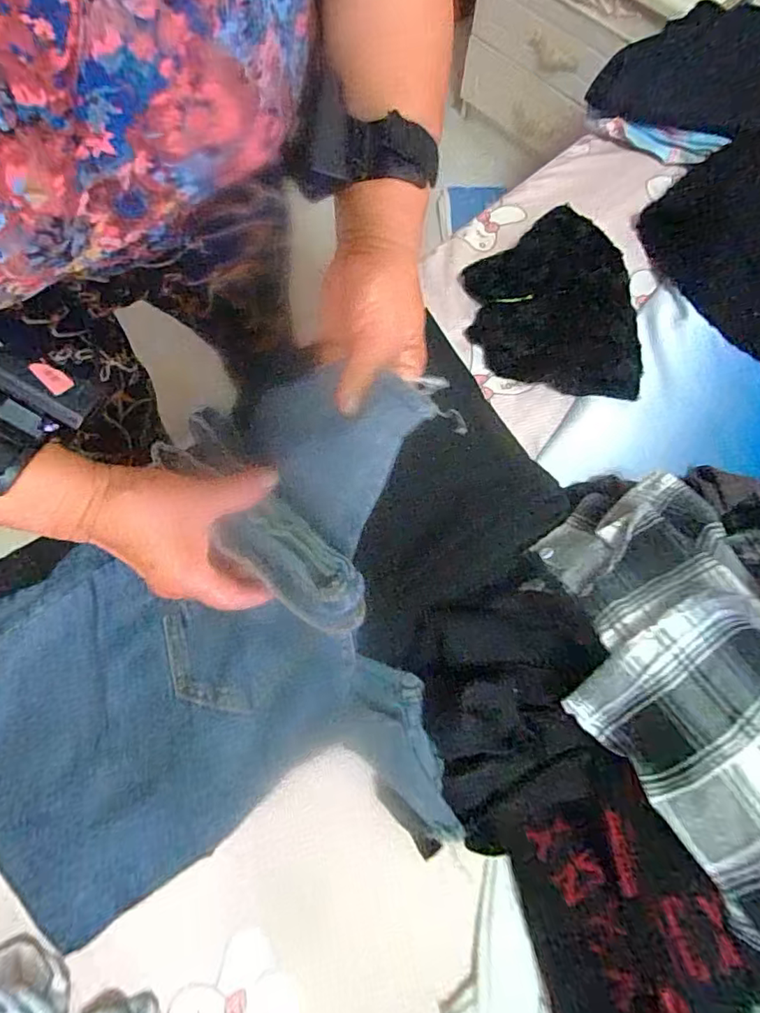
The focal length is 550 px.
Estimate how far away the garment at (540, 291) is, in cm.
58.8
